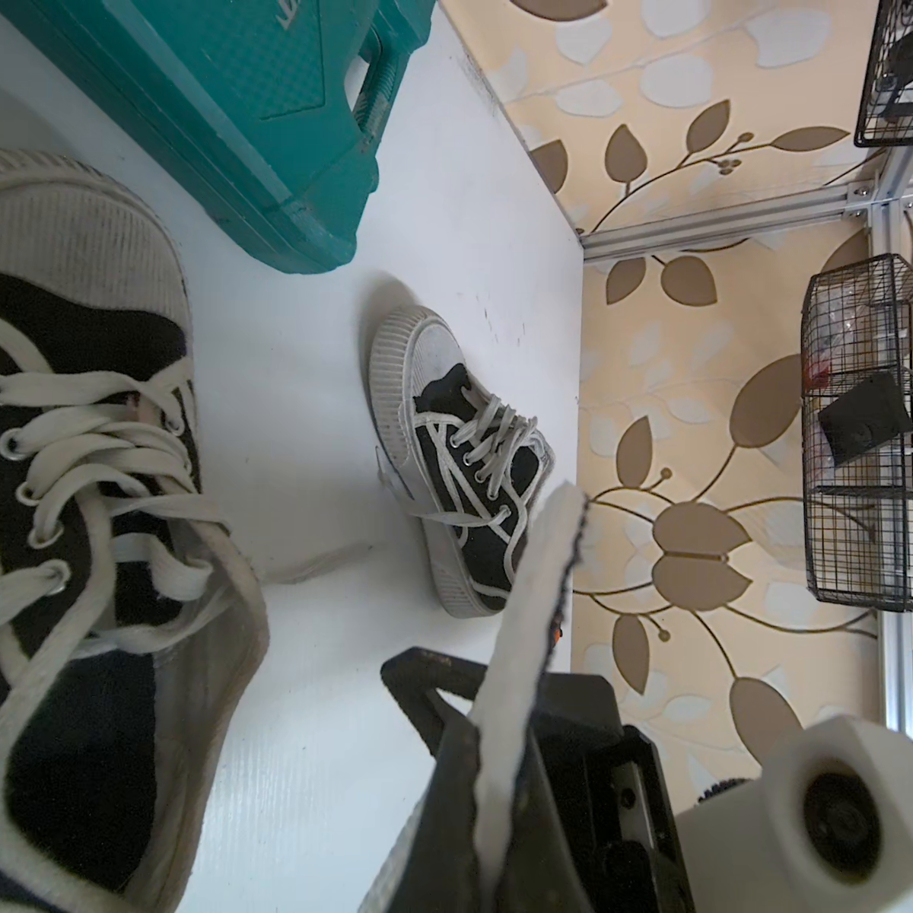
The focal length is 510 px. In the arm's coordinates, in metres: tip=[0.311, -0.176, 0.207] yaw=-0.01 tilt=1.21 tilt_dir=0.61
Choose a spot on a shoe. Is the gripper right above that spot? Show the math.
Shoe: at (468, 454)
Where the gripper would land: (92, 661)
Error right in the picture ≈ 0.225 m
Error up in the picture ≈ 0.078 m
Picture right, in the arm's axes = (cos(yaw), sin(yaw)) = (cos(-0.01), sin(-0.01)) = (1.000, -0.010)
Picture up, in the arm's axes = (-sin(yaw), cos(yaw)) = (0.010, 1.000)
Move = error right * picture right + error up * picture up = 0.225 * (1.000, -0.010) + 0.078 * (0.010, 1.000) = (0.226, 0.076) m
New position = tip + move = (0.311, -0.176) + (0.226, 0.076) = (0.537, -0.100) m
Distance to move = sqrt(0.226^2 + 0.076^2) = 0.238 m
Lined up (within 0.02 m)? 0.238 >= 0.02, so no
